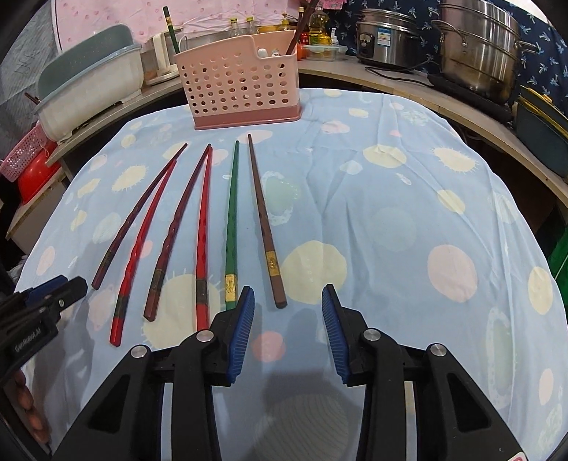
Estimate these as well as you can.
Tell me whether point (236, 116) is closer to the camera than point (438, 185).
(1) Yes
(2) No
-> 2
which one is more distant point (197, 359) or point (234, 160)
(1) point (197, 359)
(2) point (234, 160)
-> 2
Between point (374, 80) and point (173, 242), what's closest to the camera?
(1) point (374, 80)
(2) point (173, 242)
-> 2
